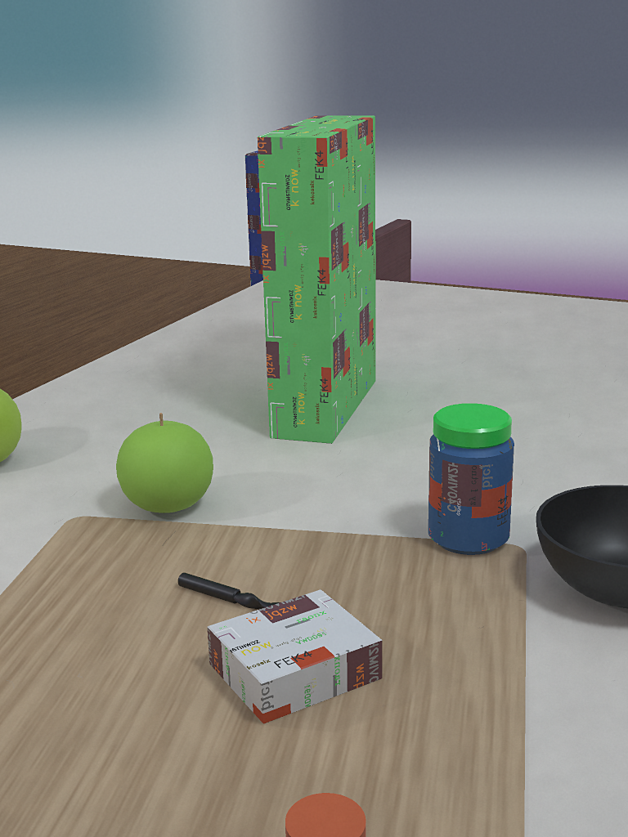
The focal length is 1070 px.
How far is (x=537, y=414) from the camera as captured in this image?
1048 mm

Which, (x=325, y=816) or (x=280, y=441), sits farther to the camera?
(x=280, y=441)

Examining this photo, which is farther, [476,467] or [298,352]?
[298,352]

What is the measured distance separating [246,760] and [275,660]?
61 mm

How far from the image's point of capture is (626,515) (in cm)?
77.5

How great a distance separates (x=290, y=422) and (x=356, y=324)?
0.125 m

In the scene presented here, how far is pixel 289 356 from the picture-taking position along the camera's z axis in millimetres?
971

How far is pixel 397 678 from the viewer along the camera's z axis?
0.641 m

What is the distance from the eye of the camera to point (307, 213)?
0.919 meters

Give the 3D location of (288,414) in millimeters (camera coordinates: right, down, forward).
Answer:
(-24, -3, 992)

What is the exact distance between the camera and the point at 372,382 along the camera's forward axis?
113.6 cm

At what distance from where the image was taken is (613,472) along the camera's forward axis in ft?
3.004

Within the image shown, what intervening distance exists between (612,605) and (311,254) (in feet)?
1.323

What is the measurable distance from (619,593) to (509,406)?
1.350 ft

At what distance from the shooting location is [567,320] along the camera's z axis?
1.354 m

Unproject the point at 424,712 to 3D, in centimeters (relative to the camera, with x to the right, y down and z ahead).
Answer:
(6.3, 16.8, 61.0)

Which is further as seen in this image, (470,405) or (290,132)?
(290,132)
